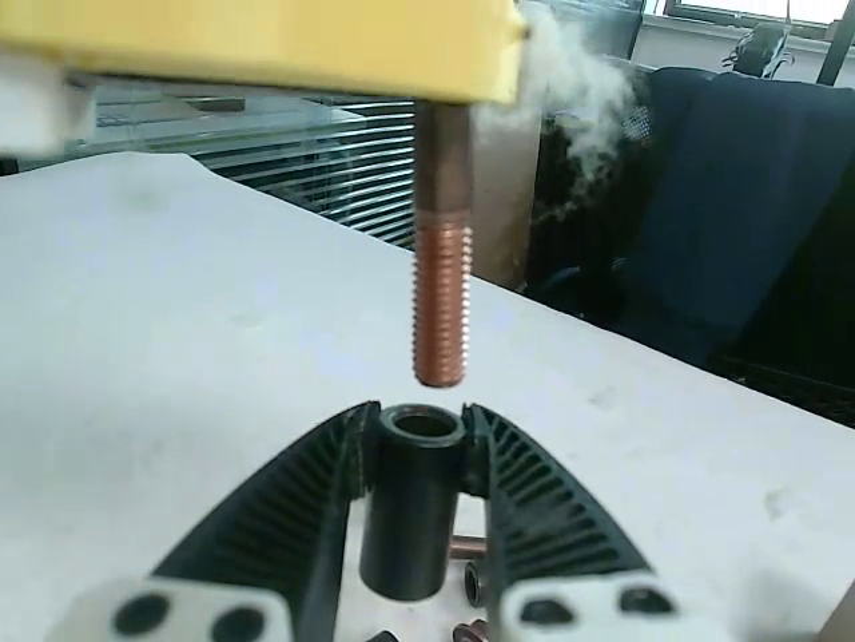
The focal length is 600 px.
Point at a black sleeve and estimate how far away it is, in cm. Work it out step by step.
Location: (412, 506)
Edges: (411, 601), (417, 405)
Span in pixels = sqrt((417 - 411)**2 + (601 - 405)**2) = 196 px
Actual span ~ 4.1 cm
Depth = focal length * actual span / span in pixels = 600 * 4.1 / 196 = 12.6 cm
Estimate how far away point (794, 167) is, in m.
0.447
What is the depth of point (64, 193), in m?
0.575
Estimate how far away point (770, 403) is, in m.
0.429
